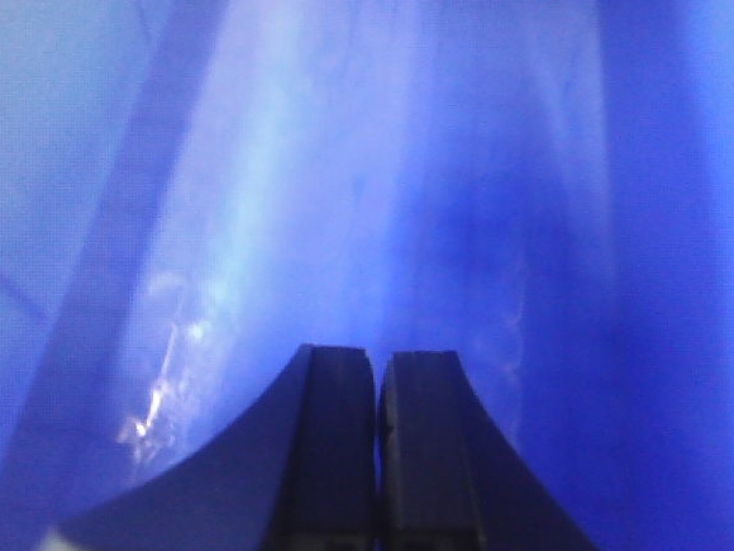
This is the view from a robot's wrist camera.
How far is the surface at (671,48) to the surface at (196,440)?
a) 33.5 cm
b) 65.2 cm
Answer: a
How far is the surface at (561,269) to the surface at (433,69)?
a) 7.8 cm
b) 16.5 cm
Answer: b
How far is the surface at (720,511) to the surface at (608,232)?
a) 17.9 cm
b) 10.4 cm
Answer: a
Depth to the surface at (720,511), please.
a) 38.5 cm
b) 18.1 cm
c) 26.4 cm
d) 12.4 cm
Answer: c
